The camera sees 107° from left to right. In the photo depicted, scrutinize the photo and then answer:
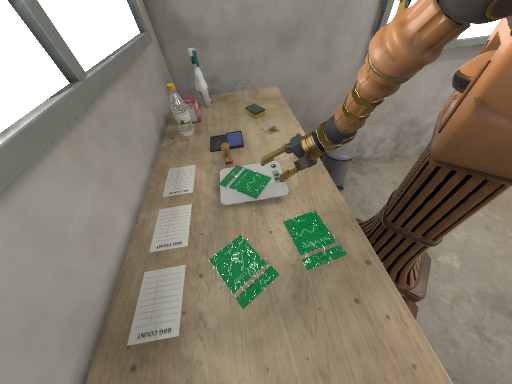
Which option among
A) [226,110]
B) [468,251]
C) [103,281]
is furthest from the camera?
[468,251]

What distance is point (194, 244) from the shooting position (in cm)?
52.2

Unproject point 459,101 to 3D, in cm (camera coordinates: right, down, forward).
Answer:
(52.1, -23.2, 48.4)

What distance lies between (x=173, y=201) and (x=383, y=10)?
1520mm

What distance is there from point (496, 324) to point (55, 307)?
1.915m

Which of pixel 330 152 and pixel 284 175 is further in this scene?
pixel 330 152

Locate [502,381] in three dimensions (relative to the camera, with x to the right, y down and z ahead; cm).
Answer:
(119.2, 91.6, 91.3)

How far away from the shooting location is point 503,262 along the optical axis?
125.7 cm

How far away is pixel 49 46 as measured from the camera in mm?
367

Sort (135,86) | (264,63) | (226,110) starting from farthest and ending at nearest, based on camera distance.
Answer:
(264,63) > (226,110) > (135,86)

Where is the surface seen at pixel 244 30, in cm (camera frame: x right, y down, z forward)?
(-6.5, -90.8, 106.2)

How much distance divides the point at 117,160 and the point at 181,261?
0.348 m

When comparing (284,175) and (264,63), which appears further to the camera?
(264,63)

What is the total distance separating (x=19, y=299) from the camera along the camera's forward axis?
0.281 m

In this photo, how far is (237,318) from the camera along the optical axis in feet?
1.317

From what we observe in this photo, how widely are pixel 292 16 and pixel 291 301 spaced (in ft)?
4.511

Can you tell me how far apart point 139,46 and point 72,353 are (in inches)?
36.80

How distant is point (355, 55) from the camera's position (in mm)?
1237

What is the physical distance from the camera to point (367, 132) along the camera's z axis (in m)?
1.714

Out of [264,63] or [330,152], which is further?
[330,152]

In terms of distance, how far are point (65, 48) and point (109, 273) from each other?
49.9 centimetres

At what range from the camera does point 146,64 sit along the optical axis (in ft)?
2.791

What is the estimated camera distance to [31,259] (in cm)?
30.3
